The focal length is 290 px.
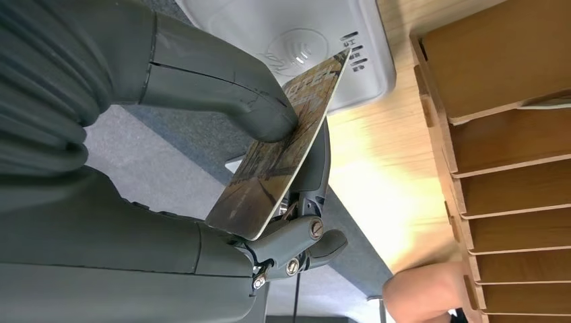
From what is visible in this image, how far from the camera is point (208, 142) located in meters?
1.63

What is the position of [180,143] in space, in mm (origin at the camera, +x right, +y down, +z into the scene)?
(-604, -123, 1680)

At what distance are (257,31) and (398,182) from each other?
0.709ft

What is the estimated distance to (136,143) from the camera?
1766 mm

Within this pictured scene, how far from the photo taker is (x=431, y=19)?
16.3 cm

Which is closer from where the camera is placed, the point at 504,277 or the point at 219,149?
the point at 504,277

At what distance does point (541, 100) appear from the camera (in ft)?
0.39

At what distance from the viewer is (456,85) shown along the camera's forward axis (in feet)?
0.46

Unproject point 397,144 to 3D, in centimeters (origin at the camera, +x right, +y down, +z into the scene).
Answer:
(9.8, -1.8, 25.1)

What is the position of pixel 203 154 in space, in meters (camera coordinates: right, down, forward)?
(-0.487, -0.062, 1.724)

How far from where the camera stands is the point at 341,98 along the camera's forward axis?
0.17m

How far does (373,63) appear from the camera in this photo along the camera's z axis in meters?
0.15

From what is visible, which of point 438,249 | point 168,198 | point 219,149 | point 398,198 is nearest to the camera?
point 398,198

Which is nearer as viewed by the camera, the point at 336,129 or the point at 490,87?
the point at 490,87

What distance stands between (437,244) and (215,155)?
1474mm

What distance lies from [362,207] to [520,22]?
0.783ft

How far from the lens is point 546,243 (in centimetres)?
14.9

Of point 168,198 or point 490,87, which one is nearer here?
point 490,87

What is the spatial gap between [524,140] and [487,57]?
0.04m

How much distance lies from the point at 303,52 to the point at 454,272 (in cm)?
39.2

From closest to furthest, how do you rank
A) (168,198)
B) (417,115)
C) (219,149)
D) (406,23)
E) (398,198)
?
1. (406,23)
2. (417,115)
3. (398,198)
4. (219,149)
5. (168,198)

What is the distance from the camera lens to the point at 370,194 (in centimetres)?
32.1

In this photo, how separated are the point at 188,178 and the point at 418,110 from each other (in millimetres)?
1940
